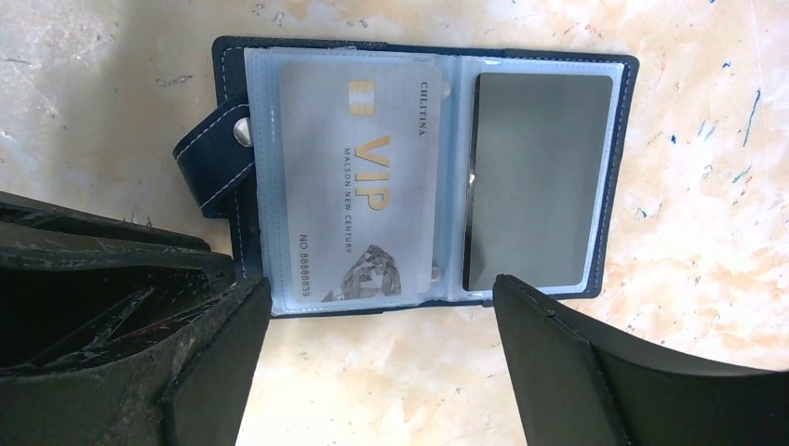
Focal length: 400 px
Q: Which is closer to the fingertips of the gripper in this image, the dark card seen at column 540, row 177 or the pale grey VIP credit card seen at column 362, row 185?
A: pale grey VIP credit card
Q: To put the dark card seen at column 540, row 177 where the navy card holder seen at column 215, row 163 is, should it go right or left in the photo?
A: left
